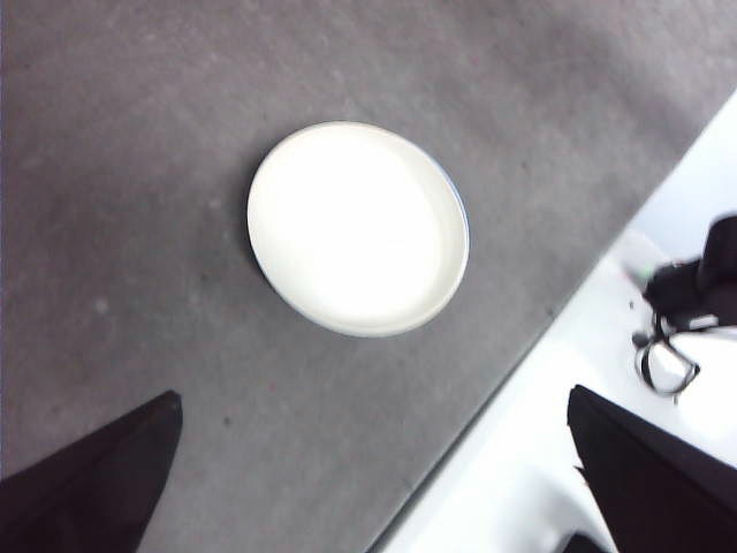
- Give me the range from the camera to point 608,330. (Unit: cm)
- 53.2 cm
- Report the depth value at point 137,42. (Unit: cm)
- 48.8 cm
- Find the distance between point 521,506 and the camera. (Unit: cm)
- 46.3 cm
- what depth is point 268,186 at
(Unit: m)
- 0.460 m
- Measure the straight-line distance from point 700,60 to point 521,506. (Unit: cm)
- 60.6 cm
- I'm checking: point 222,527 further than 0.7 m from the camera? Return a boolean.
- False
